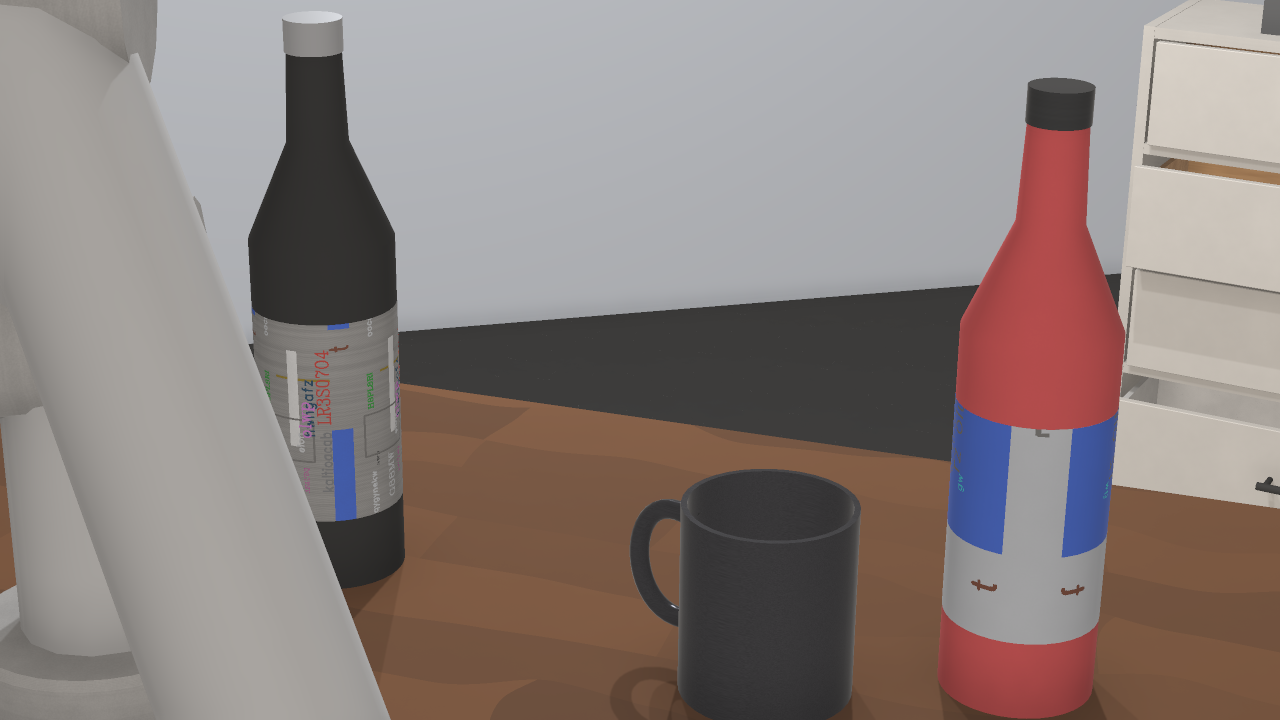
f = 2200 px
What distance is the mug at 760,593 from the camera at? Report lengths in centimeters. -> The mug at 760,593 sits about 101.7 cm away.
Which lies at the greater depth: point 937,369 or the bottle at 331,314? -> point 937,369
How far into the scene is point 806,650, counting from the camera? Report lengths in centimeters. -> The camera is 103.1 cm from point 806,650.
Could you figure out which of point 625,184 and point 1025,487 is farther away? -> I'd go with point 625,184.
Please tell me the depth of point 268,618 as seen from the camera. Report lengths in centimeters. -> Approximately 76.8 cm.
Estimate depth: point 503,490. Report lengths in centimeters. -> Roughly 129.8 cm.
